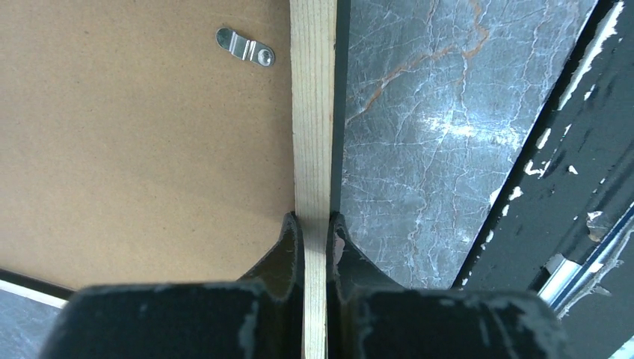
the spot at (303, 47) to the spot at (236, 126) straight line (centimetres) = 6
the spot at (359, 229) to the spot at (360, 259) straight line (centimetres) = 12
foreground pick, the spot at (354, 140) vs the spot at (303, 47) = spot at (303, 47)
